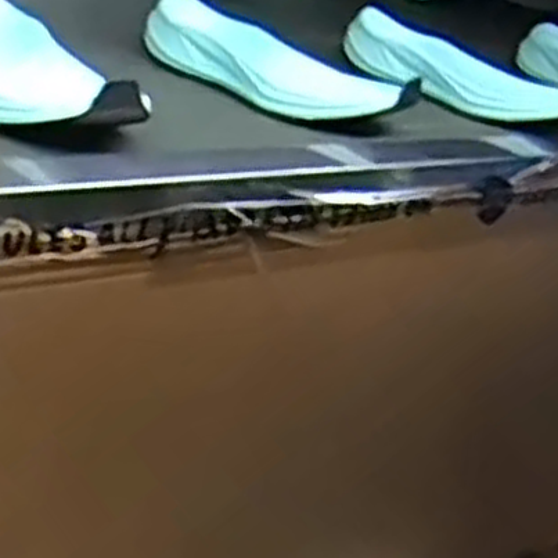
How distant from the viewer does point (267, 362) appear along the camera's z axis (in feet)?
2.576

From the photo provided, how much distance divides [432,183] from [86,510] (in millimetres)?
294

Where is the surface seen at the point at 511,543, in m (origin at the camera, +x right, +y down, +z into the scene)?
(0.213, 0.243, 0.997)

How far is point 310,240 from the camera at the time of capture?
615 mm

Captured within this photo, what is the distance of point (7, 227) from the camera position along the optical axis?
1.595ft

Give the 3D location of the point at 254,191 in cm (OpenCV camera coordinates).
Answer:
(-1.4, -4.7, 57.0)

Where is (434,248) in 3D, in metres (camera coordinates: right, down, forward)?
(0.109, -0.022, 0.762)

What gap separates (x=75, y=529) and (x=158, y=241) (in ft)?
0.673

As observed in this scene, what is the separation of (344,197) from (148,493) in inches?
8.65

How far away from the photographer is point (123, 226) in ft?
1.746

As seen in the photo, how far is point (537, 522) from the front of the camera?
1001 mm

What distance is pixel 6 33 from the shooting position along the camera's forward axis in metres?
0.630

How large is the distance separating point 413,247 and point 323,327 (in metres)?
0.091

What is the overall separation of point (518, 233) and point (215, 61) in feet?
0.822

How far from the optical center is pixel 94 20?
0.854 meters

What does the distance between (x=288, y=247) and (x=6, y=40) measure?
8.14 inches

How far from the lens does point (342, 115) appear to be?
2.291 ft

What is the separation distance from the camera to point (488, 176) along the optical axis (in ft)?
2.306
